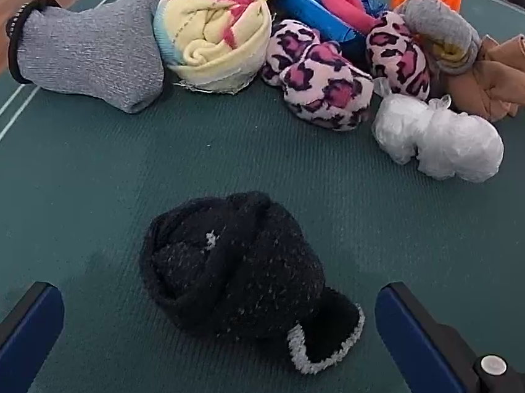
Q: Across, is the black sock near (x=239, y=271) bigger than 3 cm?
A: yes
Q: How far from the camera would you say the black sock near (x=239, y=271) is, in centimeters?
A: roughly 10.9 cm
